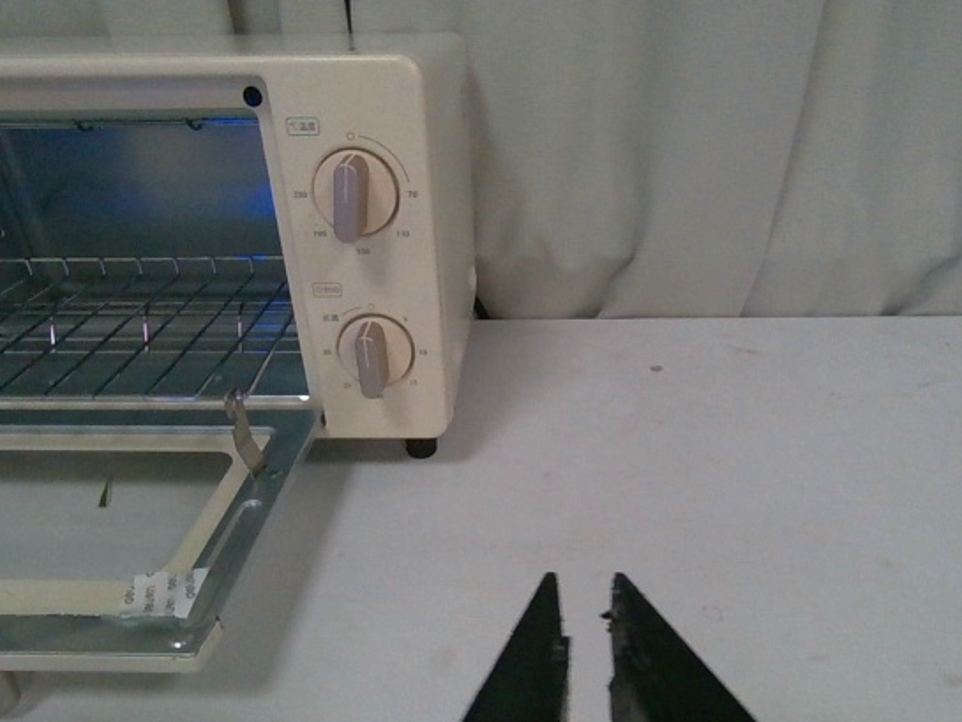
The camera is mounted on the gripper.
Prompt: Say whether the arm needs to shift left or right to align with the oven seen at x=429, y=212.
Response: left

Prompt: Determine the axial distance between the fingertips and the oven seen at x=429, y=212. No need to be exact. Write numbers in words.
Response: two hundred thirty-four millimetres

